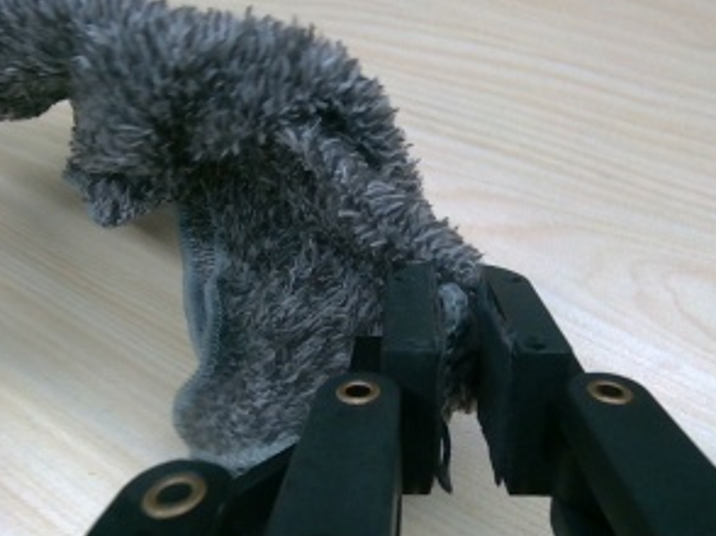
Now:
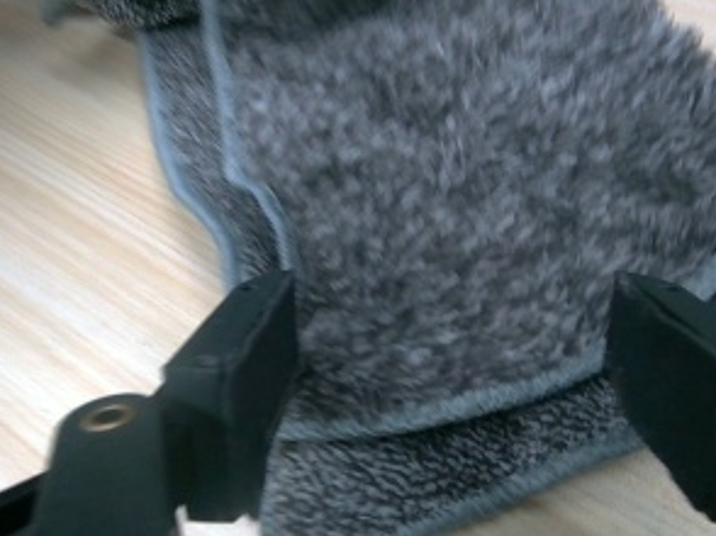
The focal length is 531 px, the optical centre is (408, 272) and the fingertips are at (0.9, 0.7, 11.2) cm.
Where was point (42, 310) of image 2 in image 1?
[27, 389]
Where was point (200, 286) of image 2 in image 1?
[151, 368]
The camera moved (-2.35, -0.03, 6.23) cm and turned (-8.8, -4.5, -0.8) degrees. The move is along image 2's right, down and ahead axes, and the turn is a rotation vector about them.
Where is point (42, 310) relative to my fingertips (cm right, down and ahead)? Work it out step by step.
Same point in image 1: (27, 389)
Lens distortion: small
Corrected for the turn = (27, 389) rotated by (8.8, 4.5, 0.8) degrees = (93, 297)
Parallax in x = 93 − 42 = 51 px
Pixels from centre = 93 − 408 = -315 px
Depth = (focal length × move right − pixels from centre × move ahead) / parallax = (531 × (-2.35) − (-315) × 6.23) / 51 = (-1247.85 − (-1962.45)) / 51 = 714.6 / 51 = 14.0 cm
Right of the camera = (x − centre x) × depth / focal length = (42 − 408) × 14.0 / 531 = -9.6 cm
Down from the camera = (y − centre y) × depth / focal length = (310 − 272) × 14.0 / 531 = 1.0 cm
Offset = (right, down, depth) − fingertips = (-9.6, 1.0, 14.0) − (0.9, 0.7, 11.2) = (-10.5, 0.3, 2.8) cm
If I closed now, would that point be between the fingertips? no
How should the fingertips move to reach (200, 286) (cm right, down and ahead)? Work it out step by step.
Same point in image 1: (151, 368)
Lens distortion: small
Corrected for the turn = (151, 368) rotated by (8.8, 4.5, 0.8) degrees = (203, 280)
Parallax in y = 280 − 286 = -6 px, too small to triangulate
Estimated depth ≈ 14.5 cm
Right of the camera = (x − centre x) × depth / focal length = (200 − 408) × 14.5 / 531 = -5.7 cm
Down from the camera = (y − centre y) × depth / focal length = (286 − 272) × 14.5 / 531 = 0.4 cm
Offset = (right, down, depth) − fingertips = (-5.7, 0.4, 14.5) − (0.9, 0.7, 11.2) = (-6.6, -0.3, 3.3) cm
If I closed now, would that point be between the fingertips? no
